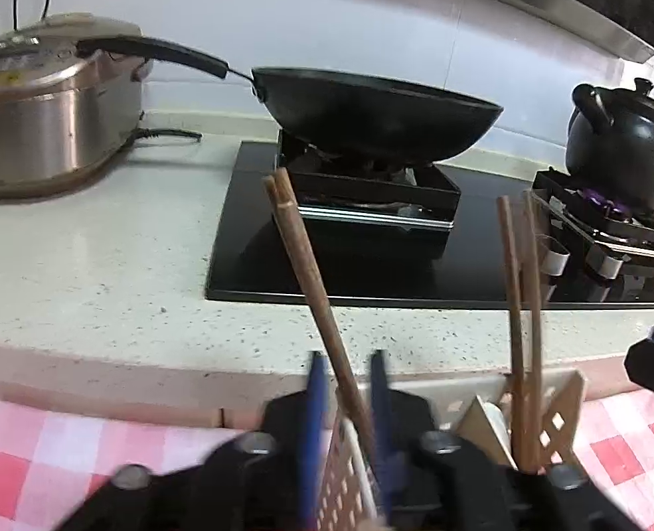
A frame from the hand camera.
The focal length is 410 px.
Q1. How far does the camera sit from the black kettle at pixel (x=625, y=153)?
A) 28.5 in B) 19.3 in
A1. B

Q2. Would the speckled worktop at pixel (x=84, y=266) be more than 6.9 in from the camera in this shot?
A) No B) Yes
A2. B

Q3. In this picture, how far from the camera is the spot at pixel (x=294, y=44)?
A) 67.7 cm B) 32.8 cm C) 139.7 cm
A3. A

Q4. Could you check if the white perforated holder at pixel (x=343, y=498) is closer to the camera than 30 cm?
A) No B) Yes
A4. B

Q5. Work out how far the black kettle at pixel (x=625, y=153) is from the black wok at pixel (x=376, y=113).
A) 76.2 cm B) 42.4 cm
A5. B

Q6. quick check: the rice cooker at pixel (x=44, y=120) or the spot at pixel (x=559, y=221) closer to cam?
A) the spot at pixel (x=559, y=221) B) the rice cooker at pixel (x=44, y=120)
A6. B

